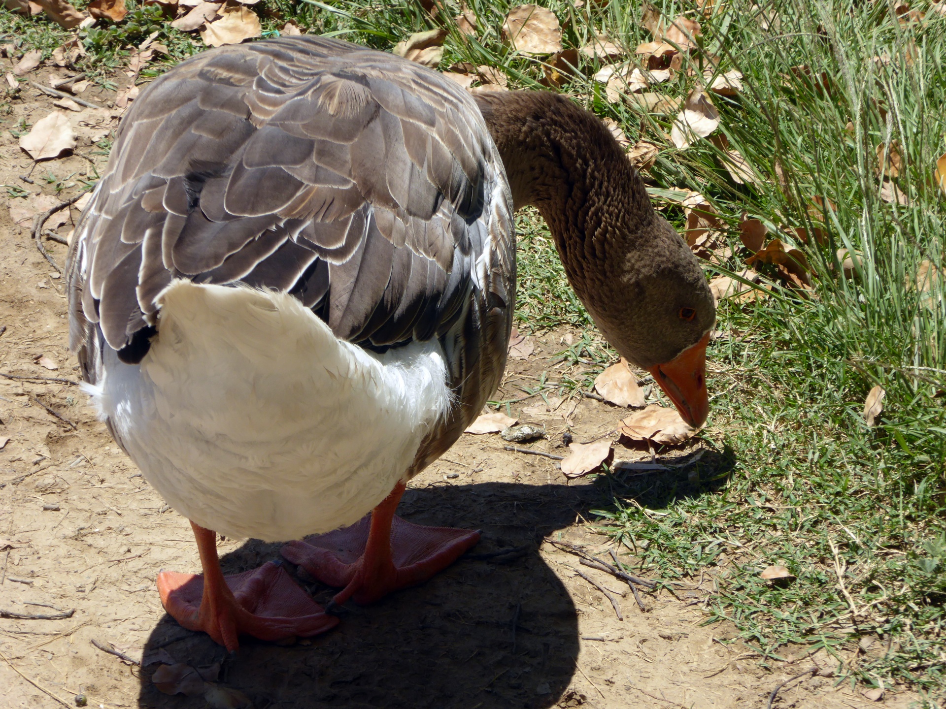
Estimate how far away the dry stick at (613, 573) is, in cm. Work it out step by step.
Opposite edges: (579, 559), (656, 588)
True span: about 30.7 cm
Span in pixels = sqrt((656 - 579)^2 + (588 - 559)^2) = 82 px
Focal length: about 840 px
Distance from the camera = focal length * true span / span in pixels = 840 * 30.7 / 82 = 314.5 cm
